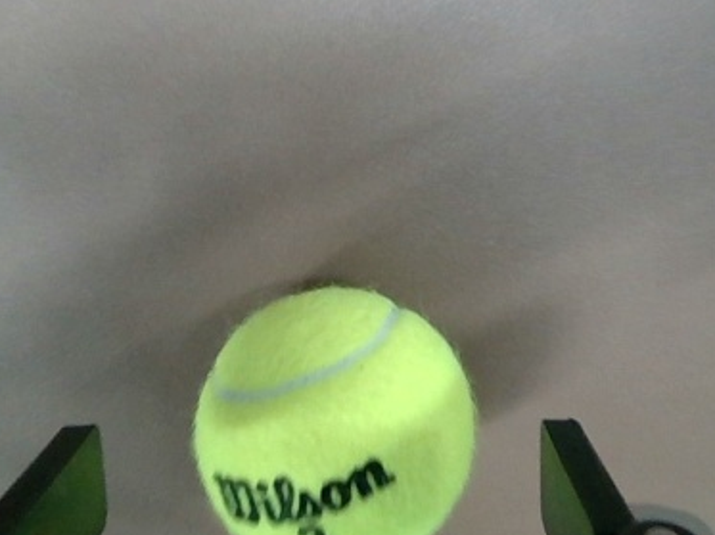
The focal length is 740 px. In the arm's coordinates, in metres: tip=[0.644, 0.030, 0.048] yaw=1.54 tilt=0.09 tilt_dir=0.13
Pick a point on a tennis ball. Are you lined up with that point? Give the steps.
Tennis ball: at (336, 403)
Going straight down, the gripper lands at: (323, 438)
Gap right in the image: about 0.003 m
Gap up in the image: about 0.009 m
Image right, in the arm's axes = (cos(yaw), sin(yaw)) = (cos(1.54), sin(1.54)) = (0.031, 1.000)
Image up, in the arm's axes = (-sin(yaw), cos(yaw)) = (-1.000, 0.031)
Move = gap right * image right + gap up * image up = 0.003 * (0.031, 1.000) + 0.009 * (-1.000, 0.031) = (-0.009, 0.003) m
New position = tip + move = (0.644, 0.030) + (-0.009, 0.003) = (0.635, 0.033) m
Distance to move = sqrt((-0.009)^2 + 0.003^2) = 0.009 m
Lined up (within 0.02 m)? 0.009 < 0.02, so yes
